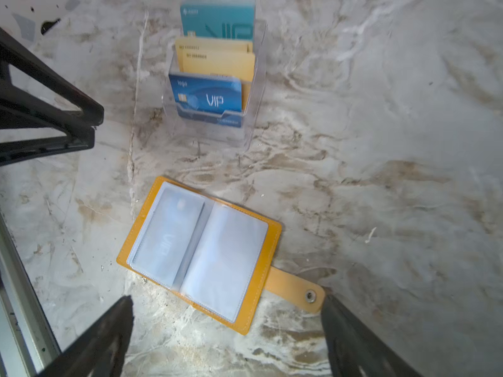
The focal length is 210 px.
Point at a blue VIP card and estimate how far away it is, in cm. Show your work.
Pixel: (207, 20)
Edge pixels: (181, 20), (254, 20)
Size in pixels = 254 − 181 = 73 px
Actual size ≈ 8.4 cm
Depth = focal length × actual size ÷ size in pixels = 210 × 8.4 ÷ 73 = 24.2 cm
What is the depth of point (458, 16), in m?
0.26
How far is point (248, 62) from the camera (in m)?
0.22
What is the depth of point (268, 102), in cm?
27.0
